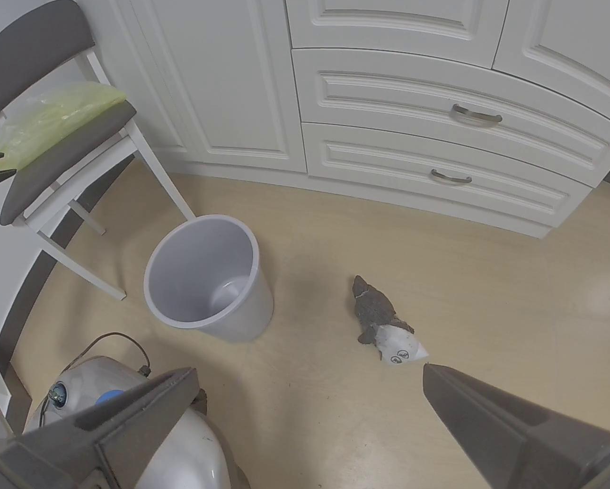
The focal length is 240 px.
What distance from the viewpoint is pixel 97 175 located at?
1.388ft

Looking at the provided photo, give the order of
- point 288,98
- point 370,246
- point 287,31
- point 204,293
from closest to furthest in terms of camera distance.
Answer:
point 287,31 → point 288,98 → point 204,293 → point 370,246

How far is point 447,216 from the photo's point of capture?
69.9 centimetres

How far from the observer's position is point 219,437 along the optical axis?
0.964 ft

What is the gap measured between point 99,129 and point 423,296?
2.733 ft

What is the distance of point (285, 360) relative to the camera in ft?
1.753

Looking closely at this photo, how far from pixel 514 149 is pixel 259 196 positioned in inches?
29.61

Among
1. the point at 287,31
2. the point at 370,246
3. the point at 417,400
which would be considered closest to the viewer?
the point at 287,31

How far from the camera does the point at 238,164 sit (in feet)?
2.624

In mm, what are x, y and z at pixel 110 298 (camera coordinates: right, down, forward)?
(-643, 176, 663)

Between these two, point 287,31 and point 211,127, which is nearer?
point 287,31

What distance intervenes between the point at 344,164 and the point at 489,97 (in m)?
0.397

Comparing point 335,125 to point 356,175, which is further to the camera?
point 356,175

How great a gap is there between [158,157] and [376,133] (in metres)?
0.859

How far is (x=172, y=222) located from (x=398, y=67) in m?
0.819

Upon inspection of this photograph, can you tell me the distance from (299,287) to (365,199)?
358 millimetres

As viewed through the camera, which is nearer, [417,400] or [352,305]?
[417,400]

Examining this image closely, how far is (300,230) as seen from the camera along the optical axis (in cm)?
72.9

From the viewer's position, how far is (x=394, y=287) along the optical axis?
60.2 centimetres

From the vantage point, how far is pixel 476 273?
0.592 meters

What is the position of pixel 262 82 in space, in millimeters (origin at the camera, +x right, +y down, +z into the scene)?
(-101, -388, 516)

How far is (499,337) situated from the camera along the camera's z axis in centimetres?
49.2

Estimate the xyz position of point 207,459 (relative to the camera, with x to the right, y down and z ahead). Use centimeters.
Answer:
(-13.4, 29.4, 25.0)
